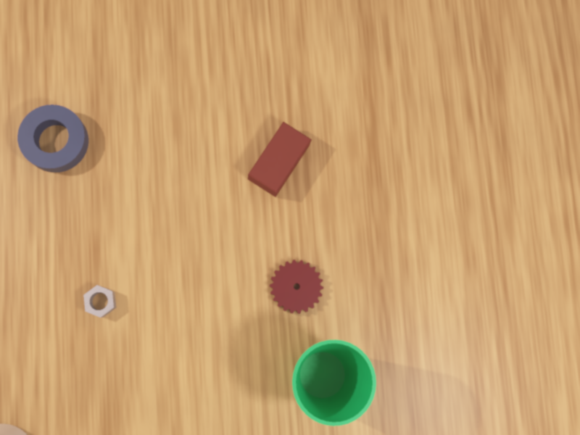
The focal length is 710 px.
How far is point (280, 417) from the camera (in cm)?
65.7
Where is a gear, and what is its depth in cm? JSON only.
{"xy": [304, 283], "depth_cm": 66.7}
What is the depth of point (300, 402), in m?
0.568
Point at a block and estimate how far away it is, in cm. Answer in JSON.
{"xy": [279, 159], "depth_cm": 66.7}
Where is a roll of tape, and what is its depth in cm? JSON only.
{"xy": [44, 121], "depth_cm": 66.6}
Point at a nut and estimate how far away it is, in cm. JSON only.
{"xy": [90, 296], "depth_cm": 65.0}
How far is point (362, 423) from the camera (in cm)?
66.0
